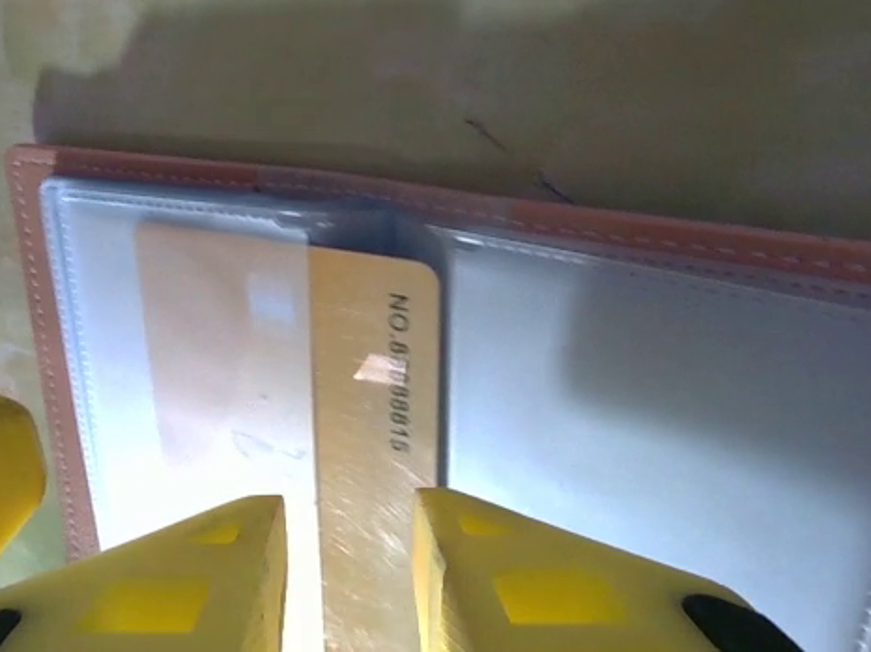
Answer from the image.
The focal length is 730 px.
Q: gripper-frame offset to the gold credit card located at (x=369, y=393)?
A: Right: 0.003 m, up: 0.006 m, forward: 0.020 m.
